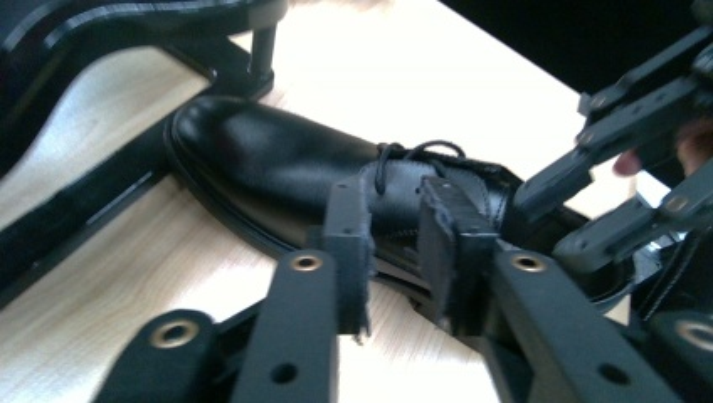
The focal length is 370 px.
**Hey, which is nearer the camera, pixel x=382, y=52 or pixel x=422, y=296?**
pixel x=422, y=296

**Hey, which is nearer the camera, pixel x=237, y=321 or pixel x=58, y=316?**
pixel x=237, y=321

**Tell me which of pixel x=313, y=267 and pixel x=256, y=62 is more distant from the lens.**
pixel x=256, y=62

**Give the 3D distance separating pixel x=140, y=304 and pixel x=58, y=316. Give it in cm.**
3.7

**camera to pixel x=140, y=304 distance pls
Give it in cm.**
19.8

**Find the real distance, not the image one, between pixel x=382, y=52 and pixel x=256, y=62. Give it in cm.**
15.0

